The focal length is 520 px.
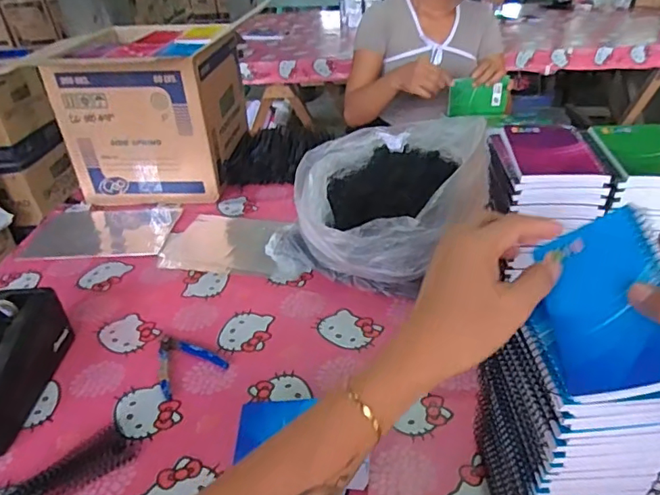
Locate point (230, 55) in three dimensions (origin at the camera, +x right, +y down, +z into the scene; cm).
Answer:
(-21.9, -42.6, 116.3)

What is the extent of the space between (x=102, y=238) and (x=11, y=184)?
1.65 meters

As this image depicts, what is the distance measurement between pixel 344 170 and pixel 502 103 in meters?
0.47

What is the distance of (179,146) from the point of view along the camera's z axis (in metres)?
1.06

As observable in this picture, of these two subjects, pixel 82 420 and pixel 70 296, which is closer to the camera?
pixel 82 420

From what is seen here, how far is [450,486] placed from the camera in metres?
0.53

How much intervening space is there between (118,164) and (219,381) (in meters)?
0.63

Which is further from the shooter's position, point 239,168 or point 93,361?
point 239,168

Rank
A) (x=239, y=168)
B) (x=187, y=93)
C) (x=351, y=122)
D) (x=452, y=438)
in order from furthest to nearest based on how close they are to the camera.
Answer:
(x=351, y=122) > (x=239, y=168) > (x=187, y=93) > (x=452, y=438)

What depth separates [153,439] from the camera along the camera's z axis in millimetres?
607

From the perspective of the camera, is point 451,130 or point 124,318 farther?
point 451,130

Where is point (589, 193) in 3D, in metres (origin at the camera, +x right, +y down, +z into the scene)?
(0.244, -0.051, 0.476)

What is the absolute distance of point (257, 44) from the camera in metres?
2.67

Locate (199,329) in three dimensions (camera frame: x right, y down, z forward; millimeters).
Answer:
(-188, 119, 760)

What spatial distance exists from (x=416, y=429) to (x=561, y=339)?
27.7 cm

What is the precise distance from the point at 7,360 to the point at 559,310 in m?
0.60

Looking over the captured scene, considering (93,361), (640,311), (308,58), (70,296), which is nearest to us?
(640,311)

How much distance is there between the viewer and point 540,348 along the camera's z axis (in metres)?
0.37

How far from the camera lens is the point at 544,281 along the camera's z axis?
1.116ft

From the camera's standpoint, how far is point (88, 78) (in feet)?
3.36

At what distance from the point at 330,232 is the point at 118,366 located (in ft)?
1.12

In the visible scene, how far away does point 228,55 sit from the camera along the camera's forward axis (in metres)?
1.14

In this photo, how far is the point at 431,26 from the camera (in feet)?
4.66
